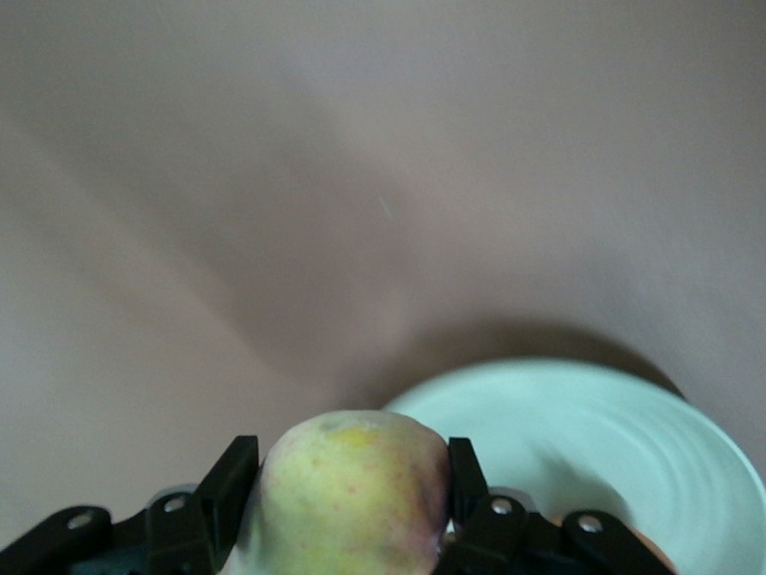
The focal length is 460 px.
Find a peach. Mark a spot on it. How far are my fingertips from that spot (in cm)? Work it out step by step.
Where the fingertips would meet: pixel (355, 458), depth: about 16.4 cm
Peach: pixel (350, 492), depth: about 12.2 cm
Ahead = object depth - fingertip depth = 12.2 - 16.4 = -4.2 cm
Right of the fingertips: about 0.1 cm
Down from the fingertips: about -0.6 cm
Distance = sqrt(ahead^2 + right^2 + down^2) = sqrt((-4.2)^2 + 0.1^2 + (-0.6)^2) = 4.2 cm
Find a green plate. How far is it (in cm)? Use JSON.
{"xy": [600, 445], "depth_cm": 25.4}
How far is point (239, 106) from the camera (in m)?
0.225
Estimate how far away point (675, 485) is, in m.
0.254
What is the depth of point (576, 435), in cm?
25.4
